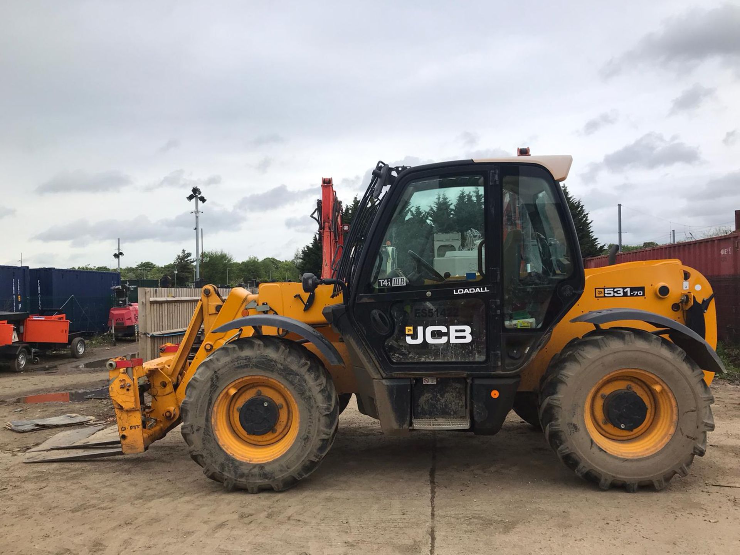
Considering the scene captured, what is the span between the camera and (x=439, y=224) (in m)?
4.61

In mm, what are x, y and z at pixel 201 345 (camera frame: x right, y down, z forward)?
(-1581, 643, 5316)

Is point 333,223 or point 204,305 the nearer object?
point 204,305

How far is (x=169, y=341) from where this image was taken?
37.2 ft

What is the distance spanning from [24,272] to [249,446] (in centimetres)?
1723

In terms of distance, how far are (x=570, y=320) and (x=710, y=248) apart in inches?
312

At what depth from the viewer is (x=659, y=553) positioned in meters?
3.51

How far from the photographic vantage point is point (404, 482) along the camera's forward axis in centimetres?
484

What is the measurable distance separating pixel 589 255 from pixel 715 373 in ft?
52.1

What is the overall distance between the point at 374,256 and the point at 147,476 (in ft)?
9.51

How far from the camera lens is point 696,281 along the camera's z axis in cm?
494

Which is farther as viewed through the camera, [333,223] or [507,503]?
[333,223]

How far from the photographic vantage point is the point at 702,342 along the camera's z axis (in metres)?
4.60

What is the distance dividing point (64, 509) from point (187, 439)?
1.03 metres

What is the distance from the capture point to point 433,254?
4598 mm

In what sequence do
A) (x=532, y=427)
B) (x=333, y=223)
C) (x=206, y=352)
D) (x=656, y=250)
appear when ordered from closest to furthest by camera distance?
(x=206, y=352)
(x=532, y=427)
(x=333, y=223)
(x=656, y=250)

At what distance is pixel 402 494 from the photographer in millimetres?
4539

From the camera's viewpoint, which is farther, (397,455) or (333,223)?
(333,223)

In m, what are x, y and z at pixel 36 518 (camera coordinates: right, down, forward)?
(-2.50, 1.80, 4.24)

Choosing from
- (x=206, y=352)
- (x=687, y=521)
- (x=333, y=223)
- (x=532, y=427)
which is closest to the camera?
(x=687, y=521)

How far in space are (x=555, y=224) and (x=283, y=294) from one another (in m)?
2.53

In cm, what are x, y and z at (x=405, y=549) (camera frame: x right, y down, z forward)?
(23, 174, 361)

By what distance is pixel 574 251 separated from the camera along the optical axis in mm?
4672
